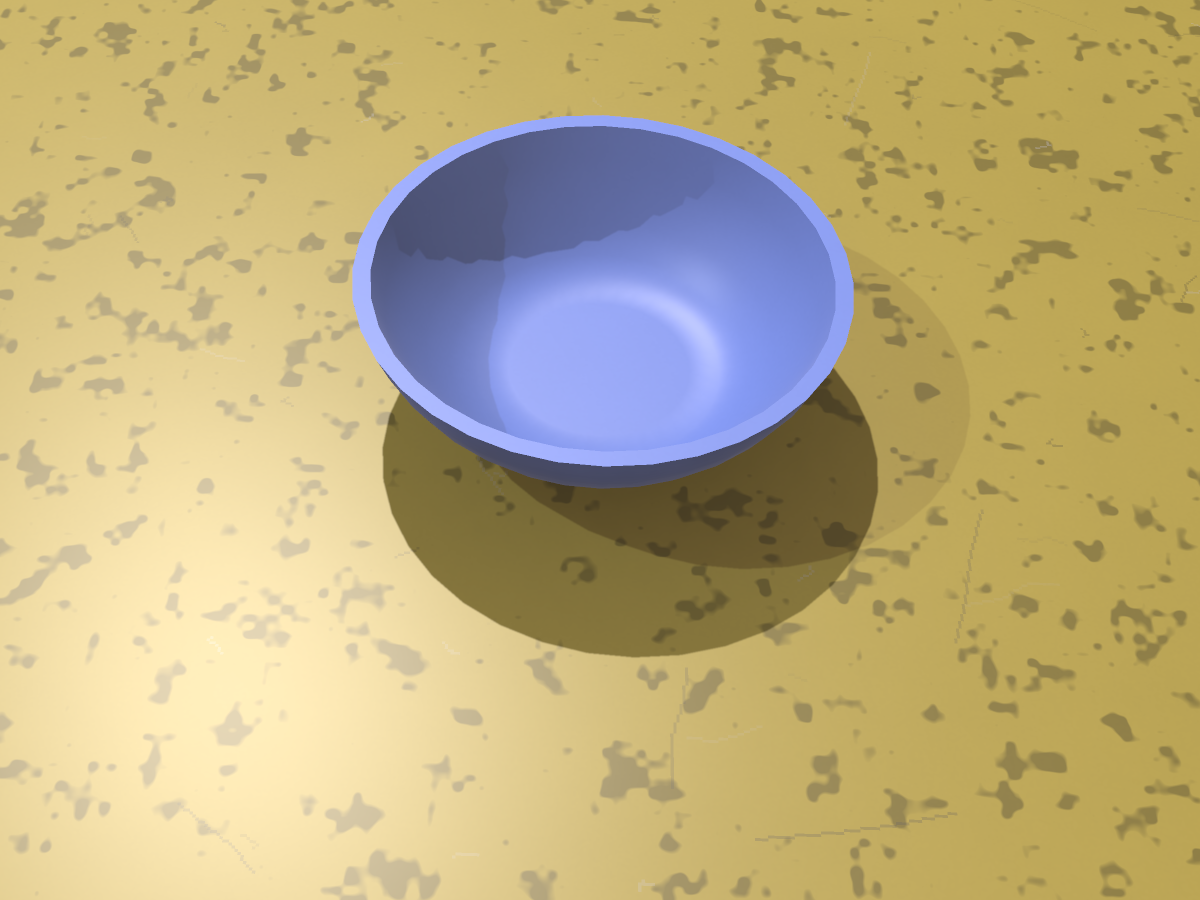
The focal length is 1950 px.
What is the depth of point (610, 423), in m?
0.333
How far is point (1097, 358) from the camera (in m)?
0.353
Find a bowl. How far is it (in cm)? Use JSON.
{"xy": [602, 298], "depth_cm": 35.3}
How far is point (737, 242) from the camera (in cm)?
34.9
